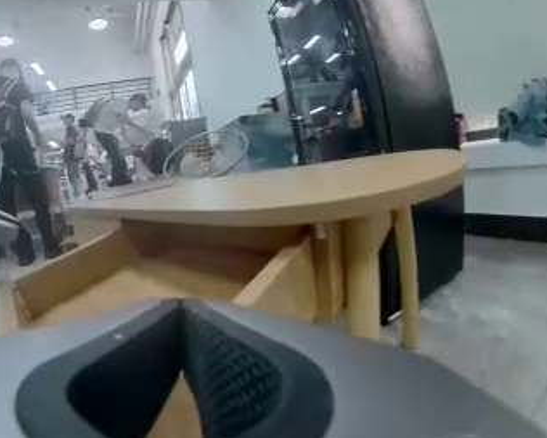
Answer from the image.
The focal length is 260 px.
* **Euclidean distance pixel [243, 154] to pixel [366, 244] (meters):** 1.57
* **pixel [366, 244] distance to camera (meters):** 0.28
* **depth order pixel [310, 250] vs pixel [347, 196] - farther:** pixel [310, 250]
